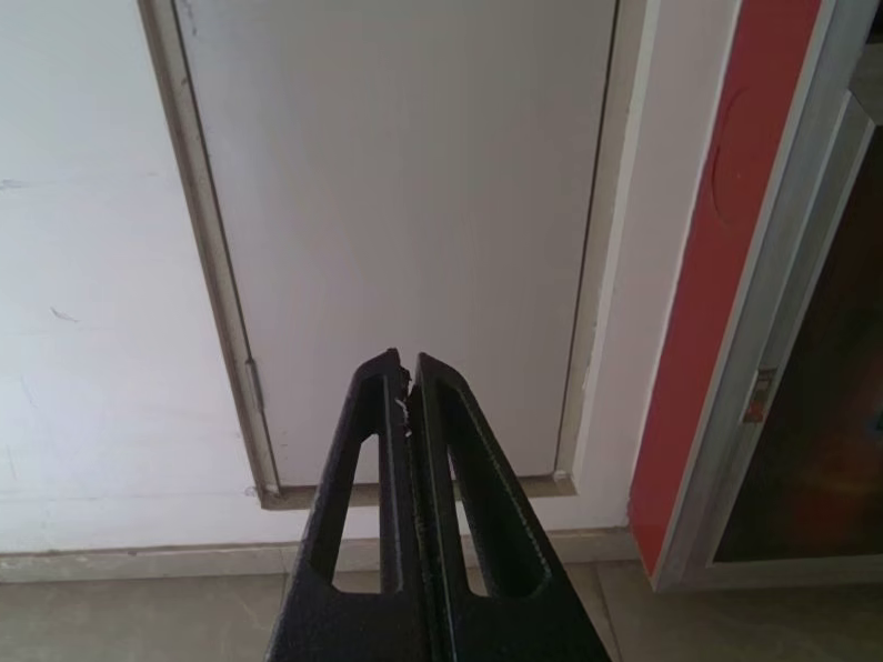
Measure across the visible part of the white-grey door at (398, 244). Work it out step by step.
Real size ≈ 48.2 cm
Edge pixels: (226, 244), (583, 244)
Apparent size = 583 - 226 = 357 px
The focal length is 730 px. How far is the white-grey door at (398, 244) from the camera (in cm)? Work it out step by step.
Distance from the camera = focal length * real size / apparent size = 730 * 48.2 / 357 = 98.6 cm
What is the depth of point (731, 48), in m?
0.776
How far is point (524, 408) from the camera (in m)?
1.156
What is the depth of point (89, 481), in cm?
125.1
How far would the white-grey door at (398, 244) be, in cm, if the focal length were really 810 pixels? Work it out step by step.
Distance from the camera = focal length * real size / apparent size = 810 * 48.2 / 357 = 109.4 cm
